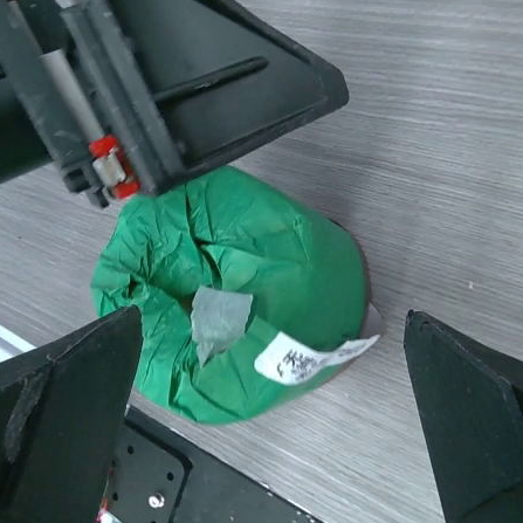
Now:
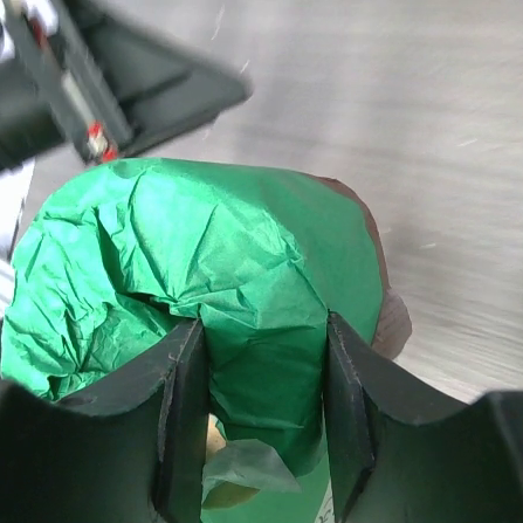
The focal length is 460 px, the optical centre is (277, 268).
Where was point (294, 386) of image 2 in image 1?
moved
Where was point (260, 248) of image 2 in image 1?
moved
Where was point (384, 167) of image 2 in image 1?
[471, 201]
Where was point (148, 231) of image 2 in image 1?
moved
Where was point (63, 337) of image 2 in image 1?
moved
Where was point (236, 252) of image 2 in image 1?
moved
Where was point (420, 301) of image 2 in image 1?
hidden
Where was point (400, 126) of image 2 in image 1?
[494, 149]
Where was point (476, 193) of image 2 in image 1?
out of view
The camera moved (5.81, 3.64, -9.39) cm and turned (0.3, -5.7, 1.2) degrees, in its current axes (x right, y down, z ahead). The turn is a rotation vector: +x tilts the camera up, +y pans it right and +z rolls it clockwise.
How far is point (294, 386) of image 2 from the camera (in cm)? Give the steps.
Match in image 1: it moved, so can't triangulate
Depth by eye ≈ 12.0 cm
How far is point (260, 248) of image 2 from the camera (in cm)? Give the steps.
Match in image 1: it moved, so can't triangulate
Depth by eye ≈ 12.0 cm
